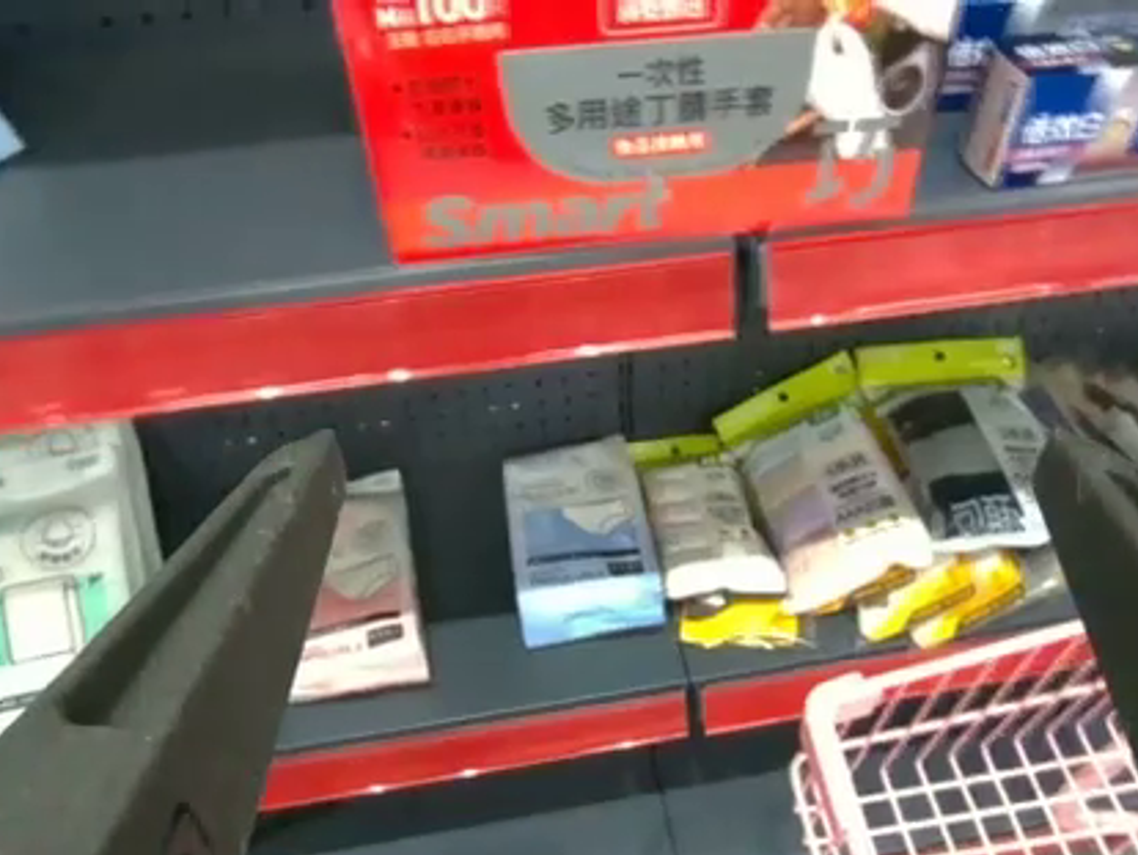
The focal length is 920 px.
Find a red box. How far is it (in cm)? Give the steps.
Pixel: (597, 122)
Edge pixels: (364, 130), (927, 130)
Size in pixels = 927 - 364 = 563 px
Actual size ~ 22.6 cm
Distance from the camera = focal length * actual size / size in pixels = 920 * 22.6 / 563 = 36.9 cm
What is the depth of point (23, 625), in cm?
68.3
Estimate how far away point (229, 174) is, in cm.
45.2
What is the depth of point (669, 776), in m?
1.068
